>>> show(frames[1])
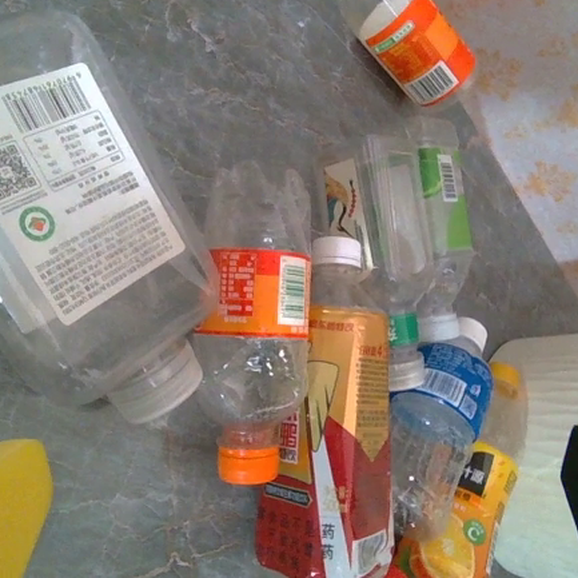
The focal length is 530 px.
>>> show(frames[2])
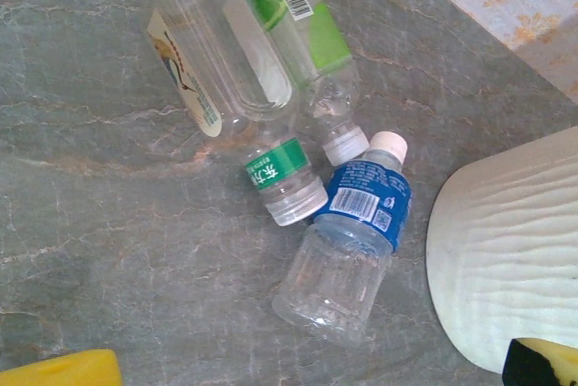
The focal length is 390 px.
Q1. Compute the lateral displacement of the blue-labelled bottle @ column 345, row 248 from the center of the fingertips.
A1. 0.023 metres right

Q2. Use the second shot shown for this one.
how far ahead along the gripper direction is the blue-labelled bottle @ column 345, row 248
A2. 0.156 metres

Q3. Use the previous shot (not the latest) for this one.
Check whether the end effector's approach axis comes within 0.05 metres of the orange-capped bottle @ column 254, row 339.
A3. No

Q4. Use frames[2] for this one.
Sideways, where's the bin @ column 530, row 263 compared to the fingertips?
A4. 0.157 metres right

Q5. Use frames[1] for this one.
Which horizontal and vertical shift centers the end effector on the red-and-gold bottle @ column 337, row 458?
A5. 0.017 metres right, 0.131 metres down

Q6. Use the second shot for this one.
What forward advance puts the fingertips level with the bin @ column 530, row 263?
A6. 0.168 metres

